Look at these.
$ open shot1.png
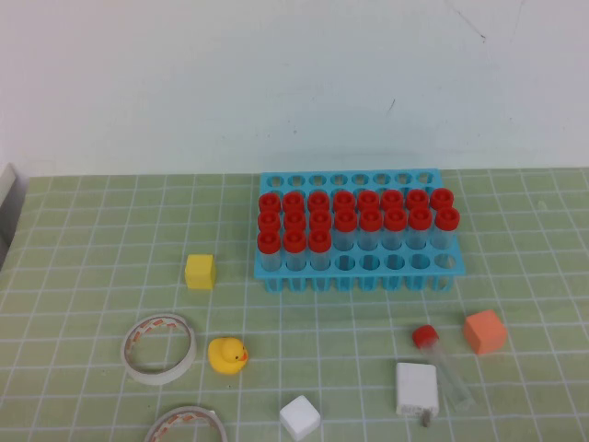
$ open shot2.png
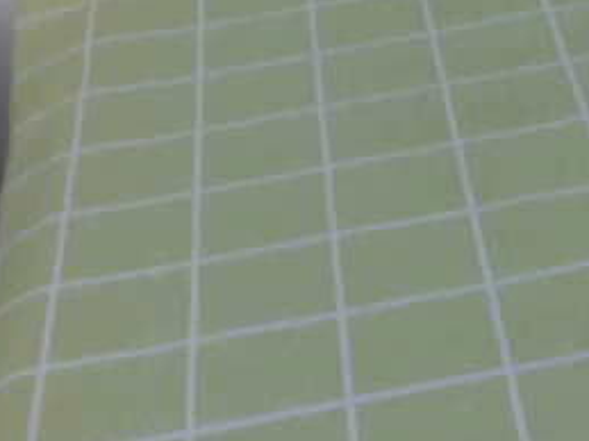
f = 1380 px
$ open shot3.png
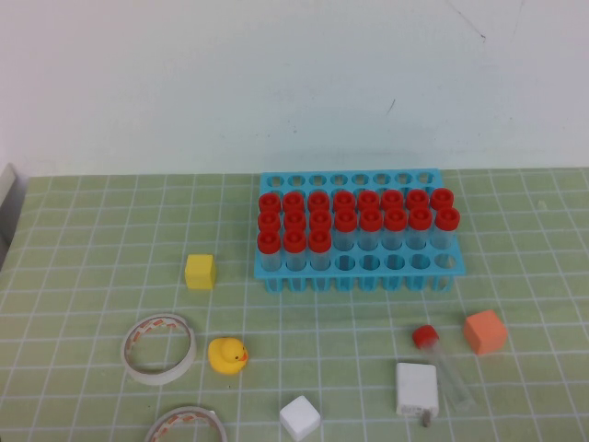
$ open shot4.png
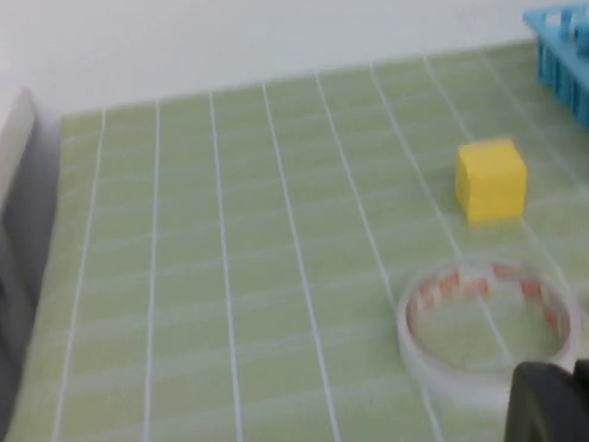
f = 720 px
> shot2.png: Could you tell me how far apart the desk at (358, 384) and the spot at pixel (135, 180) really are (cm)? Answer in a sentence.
The 3D distance between the desk at (358, 384) and the spot at pixel (135, 180) comes to 16.0 cm.
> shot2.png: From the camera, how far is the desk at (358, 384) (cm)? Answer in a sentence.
The desk at (358, 384) lies at roughly 43.7 cm from the camera.
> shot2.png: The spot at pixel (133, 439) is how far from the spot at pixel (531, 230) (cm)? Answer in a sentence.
As the crow flies, the spot at pixel (531, 230) to the spot at pixel (133, 439) is 15.4 cm.
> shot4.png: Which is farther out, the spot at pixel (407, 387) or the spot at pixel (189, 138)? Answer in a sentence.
Of the two, the spot at pixel (407, 387) and the spot at pixel (189, 138), the farther is the spot at pixel (189, 138).
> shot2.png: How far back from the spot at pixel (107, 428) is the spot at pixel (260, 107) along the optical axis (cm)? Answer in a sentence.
Subtracting the depth of the spot at pixel (107, 428) from that of the spot at pixel (260, 107) gives 13.4 cm.
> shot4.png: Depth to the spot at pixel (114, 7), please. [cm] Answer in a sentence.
The spot at pixel (114, 7) has a depth from the camera of 65.3 cm.
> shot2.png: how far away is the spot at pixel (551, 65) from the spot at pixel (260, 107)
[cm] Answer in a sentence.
The straight-line distance between the spot at pixel (260, 107) and the spot at pixel (551, 65) is 12.2 cm.
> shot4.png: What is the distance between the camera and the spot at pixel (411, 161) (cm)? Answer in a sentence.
The spot at pixel (411, 161) appears at a camera distance of 57.5 cm.
